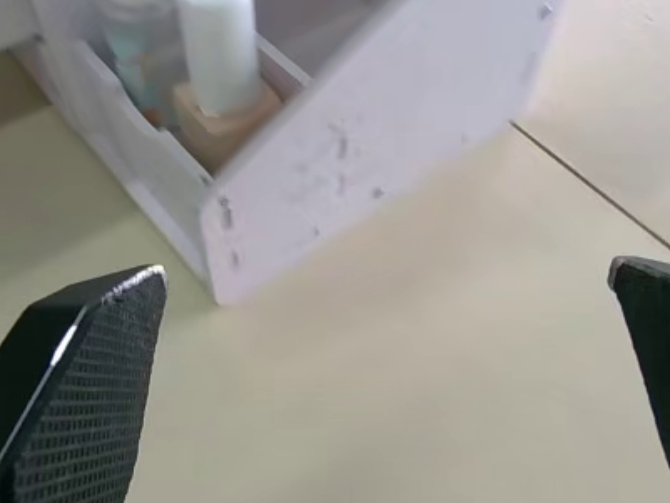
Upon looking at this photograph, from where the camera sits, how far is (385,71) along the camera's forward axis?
230mm

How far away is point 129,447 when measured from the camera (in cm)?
8.4

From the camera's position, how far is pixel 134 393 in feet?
0.28

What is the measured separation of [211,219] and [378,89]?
7.6 cm

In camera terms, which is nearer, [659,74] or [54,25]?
[54,25]

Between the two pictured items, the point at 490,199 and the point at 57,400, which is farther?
the point at 490,199

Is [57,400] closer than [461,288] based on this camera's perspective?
Yes

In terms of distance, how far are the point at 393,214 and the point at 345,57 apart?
0.10m

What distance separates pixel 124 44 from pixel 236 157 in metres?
0.07

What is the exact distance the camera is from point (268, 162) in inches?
8.79

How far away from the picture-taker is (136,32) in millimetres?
239

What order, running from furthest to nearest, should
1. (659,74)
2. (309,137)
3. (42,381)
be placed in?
(659,74), (309,137), (42,381)

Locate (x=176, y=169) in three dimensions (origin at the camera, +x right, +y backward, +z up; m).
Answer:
(-0.057, -0.231, 0.029)

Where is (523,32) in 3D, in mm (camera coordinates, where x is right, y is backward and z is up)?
(81, -279, 95)

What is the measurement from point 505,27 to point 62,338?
0.24m

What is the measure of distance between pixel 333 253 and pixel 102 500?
0.22 m

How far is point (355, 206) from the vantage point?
284 mm

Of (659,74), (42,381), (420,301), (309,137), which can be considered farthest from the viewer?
(659,74)

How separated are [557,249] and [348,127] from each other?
0.12m

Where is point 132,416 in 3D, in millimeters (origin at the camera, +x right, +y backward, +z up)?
(-26, -85, -21)

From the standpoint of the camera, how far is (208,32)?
205 mm

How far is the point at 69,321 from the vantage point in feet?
0.23

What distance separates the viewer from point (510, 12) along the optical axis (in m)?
0.26
